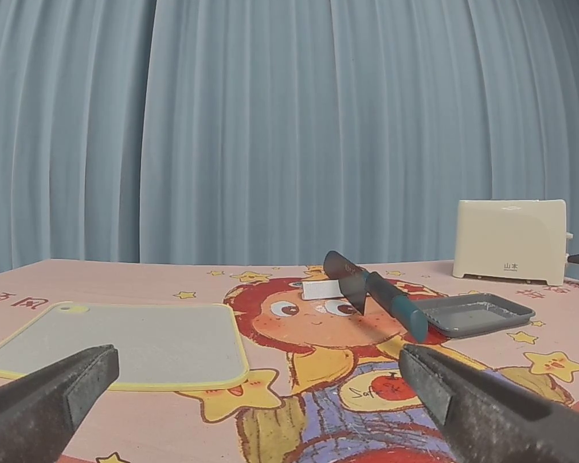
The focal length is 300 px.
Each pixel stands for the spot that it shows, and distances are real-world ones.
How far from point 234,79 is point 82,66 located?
0.698 m

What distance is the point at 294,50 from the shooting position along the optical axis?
1127 mm

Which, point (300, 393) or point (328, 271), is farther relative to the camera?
point (328, 271)

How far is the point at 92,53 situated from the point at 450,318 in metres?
1.512

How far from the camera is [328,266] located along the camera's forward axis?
1.703 ft

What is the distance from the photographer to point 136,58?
1027 millimetres

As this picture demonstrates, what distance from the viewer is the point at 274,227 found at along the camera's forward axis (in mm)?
1209

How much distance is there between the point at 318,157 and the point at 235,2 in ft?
2.609

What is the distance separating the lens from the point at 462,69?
1254mm

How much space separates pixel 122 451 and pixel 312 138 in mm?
1183

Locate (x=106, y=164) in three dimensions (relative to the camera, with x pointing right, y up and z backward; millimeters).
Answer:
(-742, 269, -1062)

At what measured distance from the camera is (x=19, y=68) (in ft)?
3.118

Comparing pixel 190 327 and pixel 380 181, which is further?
pixel 380 181

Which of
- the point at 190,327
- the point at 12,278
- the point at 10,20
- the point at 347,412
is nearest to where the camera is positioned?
the point at 347,412

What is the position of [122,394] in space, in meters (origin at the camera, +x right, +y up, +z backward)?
(-0.126, -0.132, -0.199)

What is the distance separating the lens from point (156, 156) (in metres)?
1.085

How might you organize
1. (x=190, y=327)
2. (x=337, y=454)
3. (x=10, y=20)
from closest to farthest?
(x=337, y=454), (x=190, y=327), (x=10, y=20)

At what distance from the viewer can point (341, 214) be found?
121.3cm

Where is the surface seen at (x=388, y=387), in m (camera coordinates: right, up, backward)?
(0.085, -0.131, -0.235)

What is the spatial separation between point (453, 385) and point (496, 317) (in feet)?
1.202

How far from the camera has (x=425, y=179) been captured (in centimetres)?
127.4

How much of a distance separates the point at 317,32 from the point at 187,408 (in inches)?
55.38
